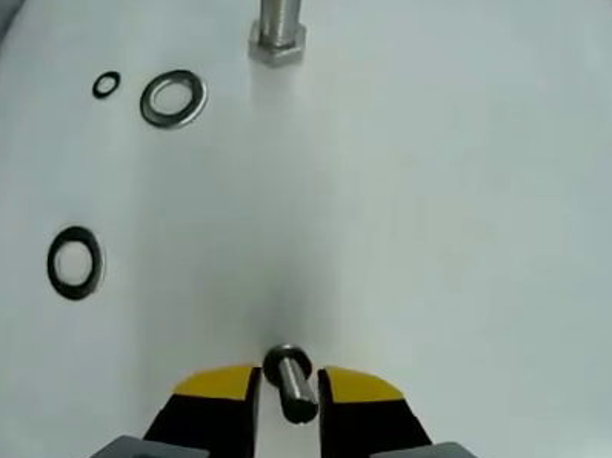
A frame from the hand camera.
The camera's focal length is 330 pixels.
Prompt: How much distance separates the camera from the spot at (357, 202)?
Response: 15.2 centimeters.

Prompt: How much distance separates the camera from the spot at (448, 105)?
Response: 17.1 centimeters.

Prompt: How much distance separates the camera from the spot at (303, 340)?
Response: 13.7 centimeters.

